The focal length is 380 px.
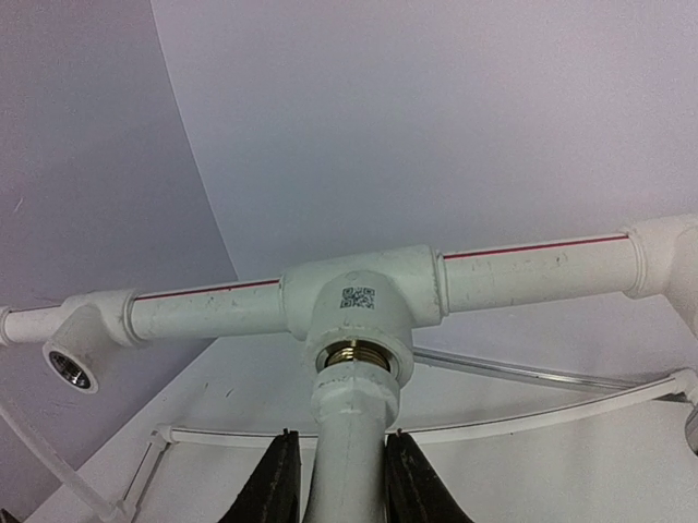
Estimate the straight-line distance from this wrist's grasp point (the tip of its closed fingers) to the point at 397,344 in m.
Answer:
0.039

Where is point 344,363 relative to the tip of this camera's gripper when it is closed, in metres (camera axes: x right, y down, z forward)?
(-0.001, -0.021, 0.016)

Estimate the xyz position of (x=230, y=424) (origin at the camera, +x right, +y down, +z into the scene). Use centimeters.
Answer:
(-19.3, 28.4, 60.0)

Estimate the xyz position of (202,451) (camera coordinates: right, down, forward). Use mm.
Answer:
(-233, 319, 549)

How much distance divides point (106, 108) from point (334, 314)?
2.290 ft

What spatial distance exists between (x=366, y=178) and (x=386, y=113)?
0.360 feet

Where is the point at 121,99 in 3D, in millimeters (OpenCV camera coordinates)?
(-424, -315, 596)

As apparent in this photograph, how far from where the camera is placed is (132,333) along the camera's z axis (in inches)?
6.80

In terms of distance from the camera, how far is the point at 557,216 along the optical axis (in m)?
0.437

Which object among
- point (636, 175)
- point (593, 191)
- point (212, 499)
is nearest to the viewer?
point (636, 175)

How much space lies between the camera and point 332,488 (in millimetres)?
77

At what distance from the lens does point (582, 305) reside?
18.60 inches

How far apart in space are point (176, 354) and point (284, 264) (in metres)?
0.316

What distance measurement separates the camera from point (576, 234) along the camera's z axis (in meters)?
0.434

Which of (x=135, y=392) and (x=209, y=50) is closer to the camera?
(x=209, y=50)

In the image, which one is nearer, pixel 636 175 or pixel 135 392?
pixel 636 175

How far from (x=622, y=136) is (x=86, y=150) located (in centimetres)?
82.4

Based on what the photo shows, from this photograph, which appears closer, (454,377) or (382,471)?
(382,471)

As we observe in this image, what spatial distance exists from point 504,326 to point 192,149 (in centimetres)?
71.2

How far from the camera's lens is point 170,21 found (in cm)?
59.4

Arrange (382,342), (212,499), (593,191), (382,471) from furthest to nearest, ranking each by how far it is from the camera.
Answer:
1. (212,499)
2. (593,191)
3. (382,342)
4. (382,471)

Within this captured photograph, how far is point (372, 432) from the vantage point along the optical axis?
3.60 inches

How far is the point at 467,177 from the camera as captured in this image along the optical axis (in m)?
0.482

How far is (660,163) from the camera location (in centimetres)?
32.6

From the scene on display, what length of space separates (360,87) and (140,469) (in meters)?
0.693

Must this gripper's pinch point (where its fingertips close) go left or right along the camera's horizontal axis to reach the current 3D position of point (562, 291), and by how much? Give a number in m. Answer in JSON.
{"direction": "right", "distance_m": 0.082}

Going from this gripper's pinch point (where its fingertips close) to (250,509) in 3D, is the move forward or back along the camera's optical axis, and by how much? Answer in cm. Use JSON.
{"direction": "back", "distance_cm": 3.4}
